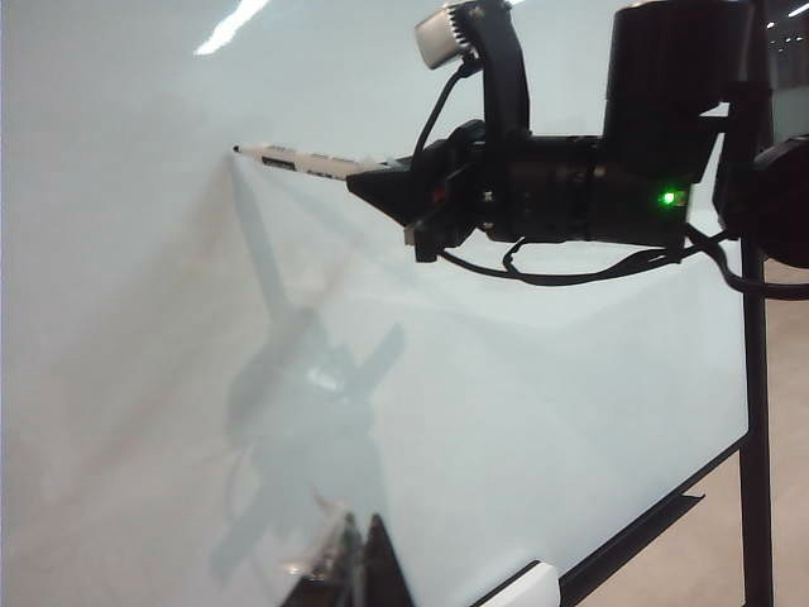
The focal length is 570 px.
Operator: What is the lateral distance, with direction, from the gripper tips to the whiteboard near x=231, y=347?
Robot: Left: 13.3 cm.
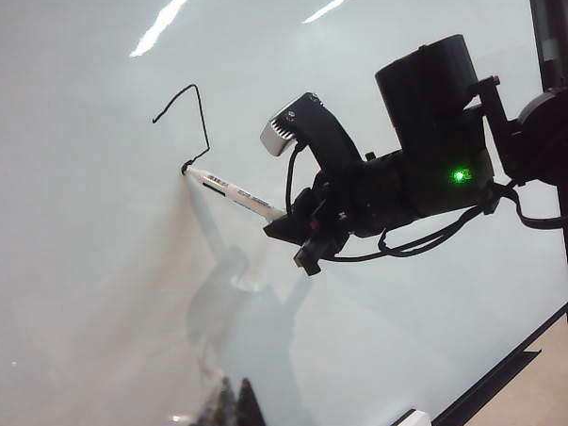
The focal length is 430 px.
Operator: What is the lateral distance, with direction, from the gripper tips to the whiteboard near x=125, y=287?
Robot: Left: 14.2 cm.
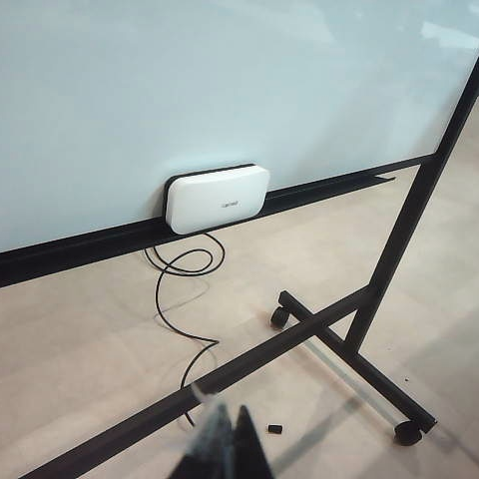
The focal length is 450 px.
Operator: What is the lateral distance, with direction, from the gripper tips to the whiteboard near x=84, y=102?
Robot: Left: 14.4 cm.
